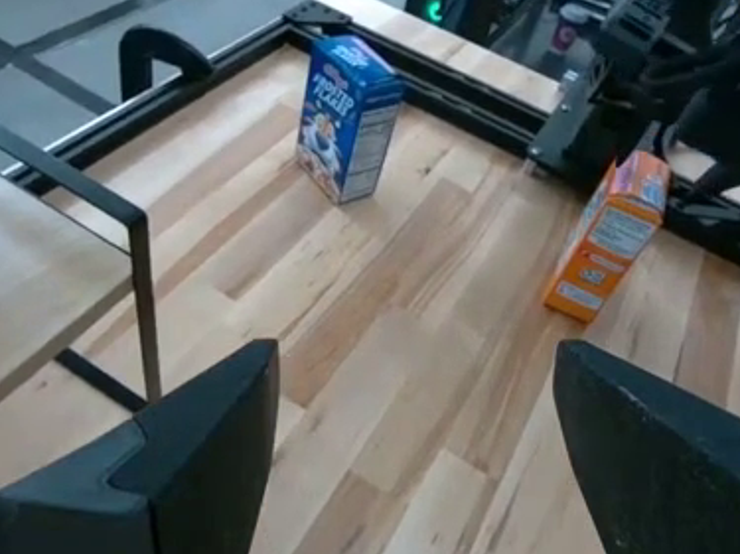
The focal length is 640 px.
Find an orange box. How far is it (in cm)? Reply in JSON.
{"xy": [620, 221], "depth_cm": 45.6}
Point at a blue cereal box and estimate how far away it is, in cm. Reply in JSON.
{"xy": [352, 103], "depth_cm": 50.1}
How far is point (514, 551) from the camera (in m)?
0.390
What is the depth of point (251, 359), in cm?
9.6
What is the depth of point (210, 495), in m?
0.073
